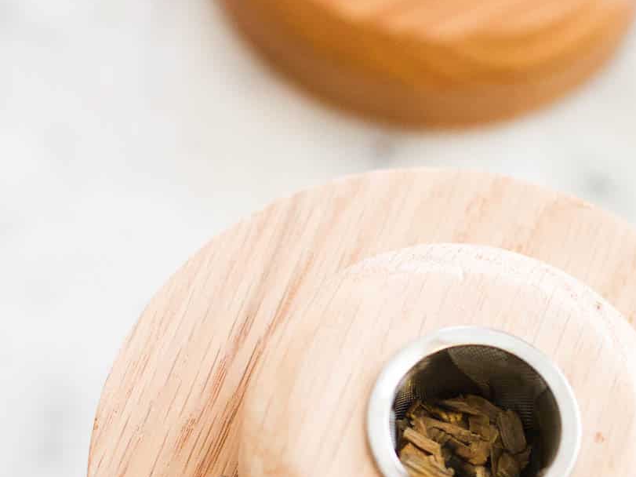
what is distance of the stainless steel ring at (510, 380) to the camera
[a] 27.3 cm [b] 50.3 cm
[a]
